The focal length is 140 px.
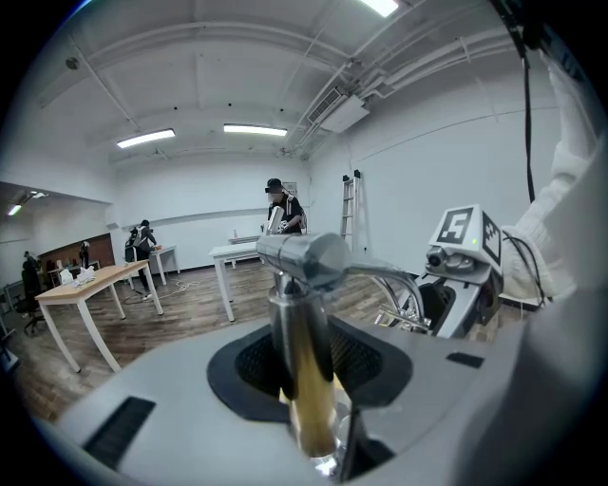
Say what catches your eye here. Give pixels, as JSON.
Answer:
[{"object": "hinge cap", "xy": [306, 259]}]

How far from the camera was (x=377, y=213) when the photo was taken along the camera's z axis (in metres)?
2.464

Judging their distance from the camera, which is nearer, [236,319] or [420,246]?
[236,319]

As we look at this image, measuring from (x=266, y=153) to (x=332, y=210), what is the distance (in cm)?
259.0

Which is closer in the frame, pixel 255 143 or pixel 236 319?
pixel 236 319

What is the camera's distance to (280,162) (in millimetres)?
3972

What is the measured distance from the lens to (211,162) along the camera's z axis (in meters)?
3.174

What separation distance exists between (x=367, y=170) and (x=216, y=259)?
9.391 ft

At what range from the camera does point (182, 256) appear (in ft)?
10.440

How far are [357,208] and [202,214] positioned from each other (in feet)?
12.516

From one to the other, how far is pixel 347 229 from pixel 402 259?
1310 millimetres

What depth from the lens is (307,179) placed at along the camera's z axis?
14.365 feet

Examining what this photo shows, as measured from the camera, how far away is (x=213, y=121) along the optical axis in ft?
7.279

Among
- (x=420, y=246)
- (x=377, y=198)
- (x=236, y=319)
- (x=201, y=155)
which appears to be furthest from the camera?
(x=201, y=155)

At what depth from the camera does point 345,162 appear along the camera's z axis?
9.574 feet

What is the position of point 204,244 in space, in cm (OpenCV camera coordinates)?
(-272.9, 2.3, 341.2)

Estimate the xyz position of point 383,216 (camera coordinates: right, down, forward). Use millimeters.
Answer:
(1391, -481, 2374)

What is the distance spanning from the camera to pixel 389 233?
7.618 feet
